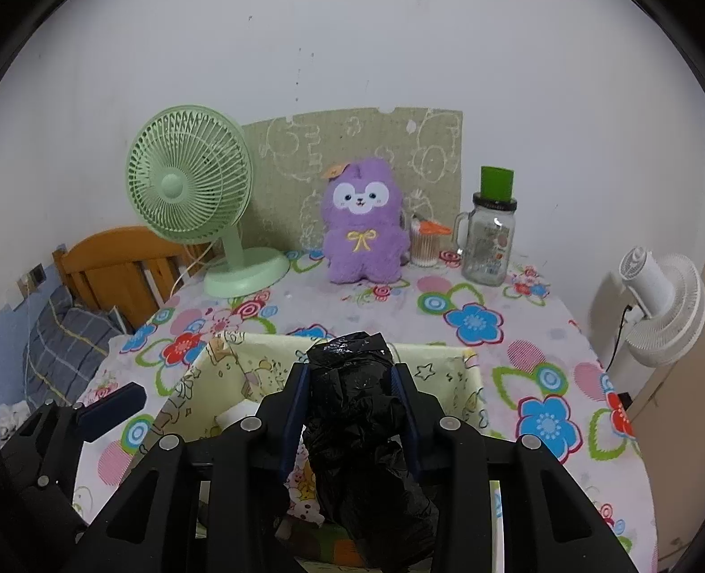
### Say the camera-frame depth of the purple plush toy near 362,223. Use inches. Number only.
16.3

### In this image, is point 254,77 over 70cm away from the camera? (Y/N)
N

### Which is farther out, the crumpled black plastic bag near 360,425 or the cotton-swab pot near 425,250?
cotton-swab pot

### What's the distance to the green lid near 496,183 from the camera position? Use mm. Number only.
338

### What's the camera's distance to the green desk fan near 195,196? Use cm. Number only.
31.2

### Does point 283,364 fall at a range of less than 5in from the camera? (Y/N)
N

